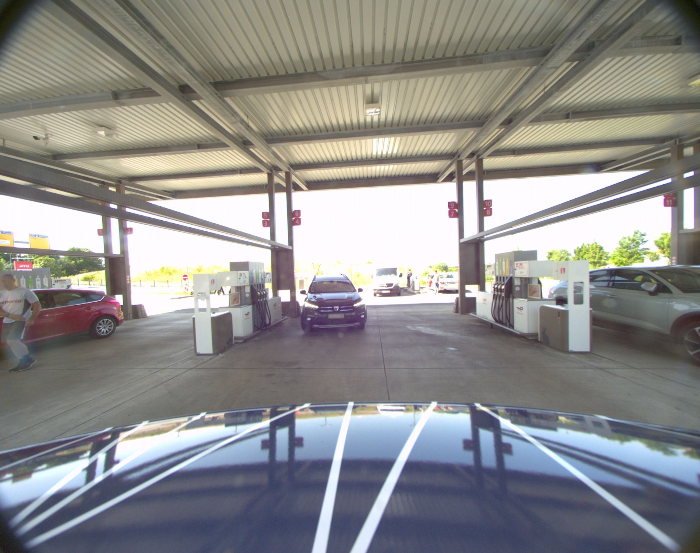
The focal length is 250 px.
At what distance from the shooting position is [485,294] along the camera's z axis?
28.6ft

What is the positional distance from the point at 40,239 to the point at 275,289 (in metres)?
57.0

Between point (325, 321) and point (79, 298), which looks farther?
point (79, 298)

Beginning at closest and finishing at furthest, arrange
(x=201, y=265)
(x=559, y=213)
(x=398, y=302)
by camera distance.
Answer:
1. (x=559, y=213)
2. (x=398, y=302)
3. (x=201, y=265)

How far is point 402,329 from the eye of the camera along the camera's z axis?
7550 mm

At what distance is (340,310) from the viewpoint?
6.26m

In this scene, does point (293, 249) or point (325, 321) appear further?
point (293, 249)

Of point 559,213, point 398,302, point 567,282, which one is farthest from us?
point 398,302

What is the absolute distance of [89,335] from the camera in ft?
21.6

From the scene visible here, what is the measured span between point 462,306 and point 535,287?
3.25 m

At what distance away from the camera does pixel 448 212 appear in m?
8.76

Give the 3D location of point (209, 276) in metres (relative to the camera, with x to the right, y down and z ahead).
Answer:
(-28.94, -0.59, 50.17)

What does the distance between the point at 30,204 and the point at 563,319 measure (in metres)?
7.50

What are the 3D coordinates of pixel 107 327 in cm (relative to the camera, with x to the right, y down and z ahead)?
(-700, 139, 704)

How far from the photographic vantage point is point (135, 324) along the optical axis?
9894 mm

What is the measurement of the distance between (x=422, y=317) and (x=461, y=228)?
3.53 m

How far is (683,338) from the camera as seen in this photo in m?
3.75

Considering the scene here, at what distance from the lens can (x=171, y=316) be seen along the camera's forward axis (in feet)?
38.6

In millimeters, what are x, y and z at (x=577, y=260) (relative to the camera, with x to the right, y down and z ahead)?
(30449, -2570, 33068)

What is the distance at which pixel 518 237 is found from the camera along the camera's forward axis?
6390 millimetres

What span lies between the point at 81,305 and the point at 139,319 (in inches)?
155

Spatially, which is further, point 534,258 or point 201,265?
point 201,265

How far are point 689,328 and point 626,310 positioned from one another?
3.07 ft
